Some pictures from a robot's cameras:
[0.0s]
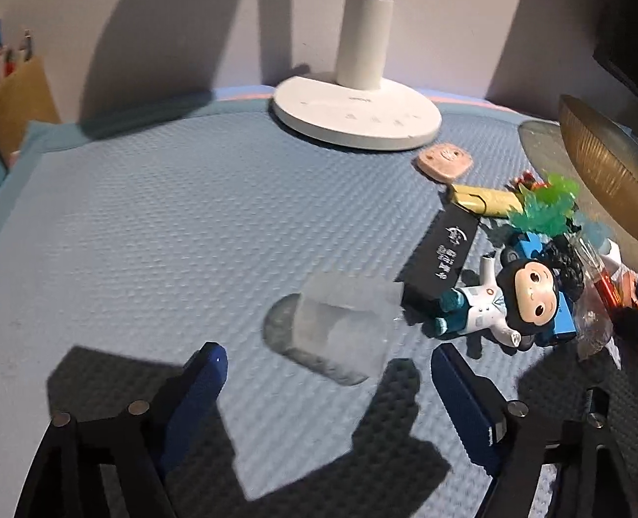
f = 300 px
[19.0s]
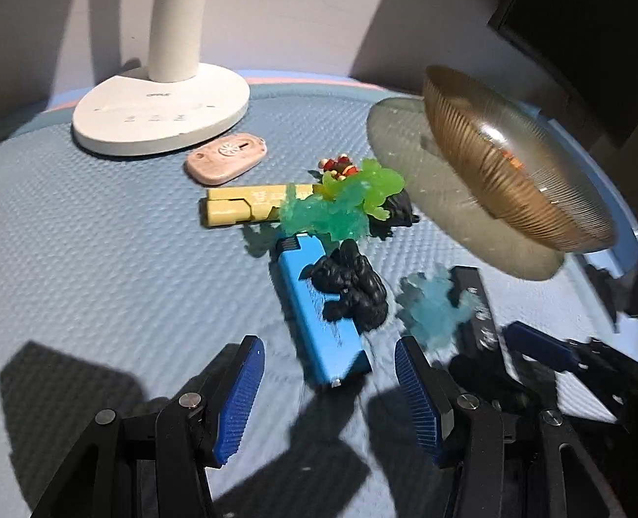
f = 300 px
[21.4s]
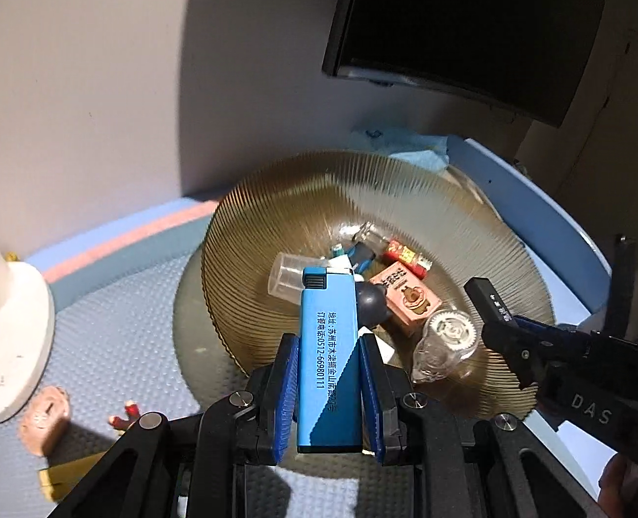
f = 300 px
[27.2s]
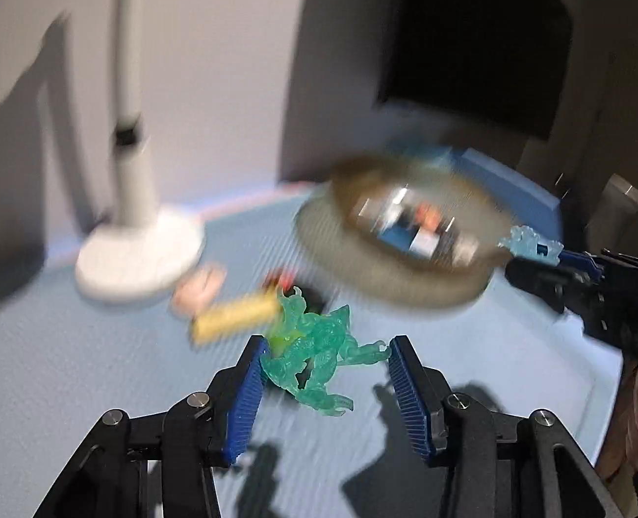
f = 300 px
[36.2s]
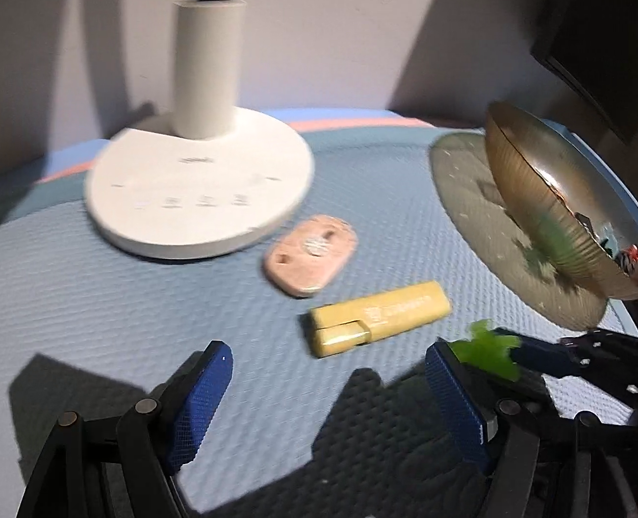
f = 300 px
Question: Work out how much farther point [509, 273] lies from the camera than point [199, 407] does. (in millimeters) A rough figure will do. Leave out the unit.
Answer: 118

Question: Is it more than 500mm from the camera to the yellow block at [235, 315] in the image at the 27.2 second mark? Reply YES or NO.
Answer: NO

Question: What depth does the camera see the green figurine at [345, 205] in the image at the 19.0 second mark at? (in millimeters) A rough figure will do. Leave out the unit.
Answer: 142

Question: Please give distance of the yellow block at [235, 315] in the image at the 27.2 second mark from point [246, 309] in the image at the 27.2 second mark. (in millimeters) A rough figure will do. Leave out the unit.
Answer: 11

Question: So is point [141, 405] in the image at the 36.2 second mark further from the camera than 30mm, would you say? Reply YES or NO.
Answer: YES

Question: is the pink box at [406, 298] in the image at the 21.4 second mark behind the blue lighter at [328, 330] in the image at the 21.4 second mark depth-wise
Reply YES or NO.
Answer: YES

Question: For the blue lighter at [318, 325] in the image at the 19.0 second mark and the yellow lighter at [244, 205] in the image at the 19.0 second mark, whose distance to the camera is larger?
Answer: yellow lighter

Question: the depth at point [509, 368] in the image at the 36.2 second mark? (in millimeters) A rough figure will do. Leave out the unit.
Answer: 122

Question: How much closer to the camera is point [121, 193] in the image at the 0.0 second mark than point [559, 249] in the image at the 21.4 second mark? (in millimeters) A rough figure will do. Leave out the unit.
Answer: 171

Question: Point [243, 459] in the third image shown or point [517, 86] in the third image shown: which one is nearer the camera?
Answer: point [243, 459] in the third image shown

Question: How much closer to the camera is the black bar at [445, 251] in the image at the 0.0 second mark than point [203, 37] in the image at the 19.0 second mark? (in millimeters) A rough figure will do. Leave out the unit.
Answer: 91

